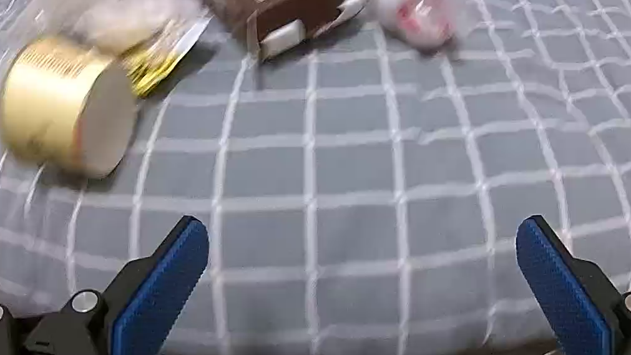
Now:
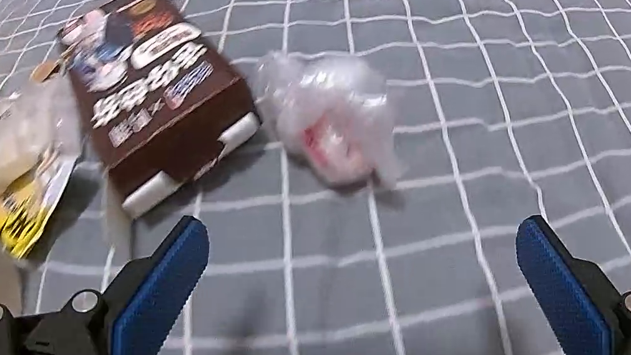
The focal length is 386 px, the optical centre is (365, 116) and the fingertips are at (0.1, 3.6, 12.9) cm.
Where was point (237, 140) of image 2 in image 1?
[349, 11]
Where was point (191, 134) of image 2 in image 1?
out of view
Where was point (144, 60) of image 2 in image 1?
out of view
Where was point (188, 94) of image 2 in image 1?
out of view
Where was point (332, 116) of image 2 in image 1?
out of view
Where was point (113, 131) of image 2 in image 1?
out of view
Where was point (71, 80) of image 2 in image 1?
out of view
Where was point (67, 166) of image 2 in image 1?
[198, 27]
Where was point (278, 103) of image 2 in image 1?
out of view
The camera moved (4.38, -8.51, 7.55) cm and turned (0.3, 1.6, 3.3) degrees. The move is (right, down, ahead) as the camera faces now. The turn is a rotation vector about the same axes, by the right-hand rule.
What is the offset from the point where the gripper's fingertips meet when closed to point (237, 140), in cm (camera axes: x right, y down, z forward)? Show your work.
Match in image 1: (349, 11)
Lens distortion: small
Without the rotation = (349, 11) rotated by (-0.3, -1.6, -3.3) degrees = (332, 14)
Shift in y = 14 - 140 = -126 px
Pixels from centre = 14 - 116 = -102 px
Depth = (focal length × move down - pixels from centre × move ahead) / shift = (386 × (-8.51) - (-102) × 7.55) / (-126) = (-3284.86 - (-770.1)) / (-126) = -2514.76 / (-126) = 20.0 cm
Right of the camera ≈ -6.9 cm
Down from the camera ≈ 1.3 cm
From the fingertips = (right, down, depth) - fingertips = (-6.9, 1.3, 20.0) - (0.1, 3.6, 12.9) = (-7.0, -2.3, 7.1) cm
Is that point where the fingertips would close? no
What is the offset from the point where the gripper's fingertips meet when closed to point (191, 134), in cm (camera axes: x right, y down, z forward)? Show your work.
Match in image 1: out of view, so can't triangulate
Depth by eye ≈ 17.8 cm
Right of the camera ≈ -8.7 cm
Down from the camera ≈ 0.9 cm
From the fingertips = (right, down, depth) - fingertips = (-8.7, 0.9, 17.8) - (0.1, 3.6, 12.9) = (-8.8, -2.7, 4.9) cm
Is that point where the fingertips would close? no
